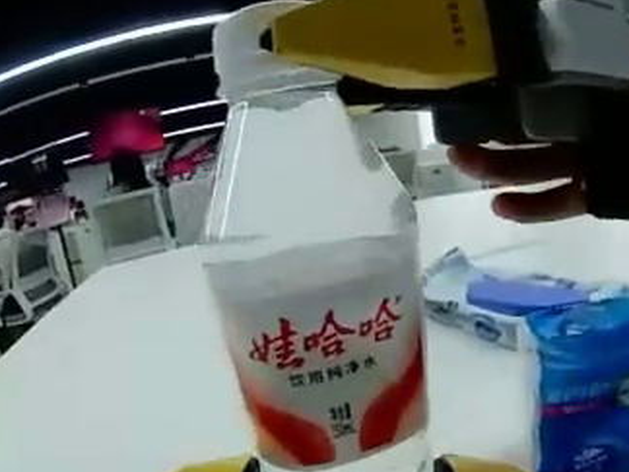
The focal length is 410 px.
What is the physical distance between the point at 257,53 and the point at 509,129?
10.3cm

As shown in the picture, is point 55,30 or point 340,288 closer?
point 340,288

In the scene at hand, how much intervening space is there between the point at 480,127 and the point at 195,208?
1118mm

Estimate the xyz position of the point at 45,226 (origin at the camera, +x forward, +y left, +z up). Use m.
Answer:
(2.977, 2.303, 0.127)

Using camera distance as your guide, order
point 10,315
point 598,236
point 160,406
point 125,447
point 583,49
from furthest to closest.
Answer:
point 10,315
point 598,236
point 160,406
point 125,447
point 583,49

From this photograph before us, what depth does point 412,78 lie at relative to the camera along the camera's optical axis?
0.286 ft

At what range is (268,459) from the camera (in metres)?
0.095

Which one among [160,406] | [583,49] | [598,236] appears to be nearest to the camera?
[583,49]

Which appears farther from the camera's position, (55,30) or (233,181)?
(55,30)

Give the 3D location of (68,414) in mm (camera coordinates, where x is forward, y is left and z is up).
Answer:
(255, 194, -131)

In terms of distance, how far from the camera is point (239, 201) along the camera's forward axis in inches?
3.46

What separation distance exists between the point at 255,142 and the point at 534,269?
1.284 feet

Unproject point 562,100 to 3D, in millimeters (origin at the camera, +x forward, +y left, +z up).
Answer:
(103, -73, 43)

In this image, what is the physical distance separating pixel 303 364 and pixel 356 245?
0.027m

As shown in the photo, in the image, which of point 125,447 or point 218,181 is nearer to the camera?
point 218,181

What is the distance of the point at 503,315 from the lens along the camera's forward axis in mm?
268

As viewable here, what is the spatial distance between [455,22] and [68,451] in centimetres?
29.6

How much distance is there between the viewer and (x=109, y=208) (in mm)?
2222

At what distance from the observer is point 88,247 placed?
3.165 metres

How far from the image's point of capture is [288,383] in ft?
0.281

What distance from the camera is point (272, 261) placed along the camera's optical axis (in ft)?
0.272

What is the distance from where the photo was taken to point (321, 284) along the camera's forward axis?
0.083 m
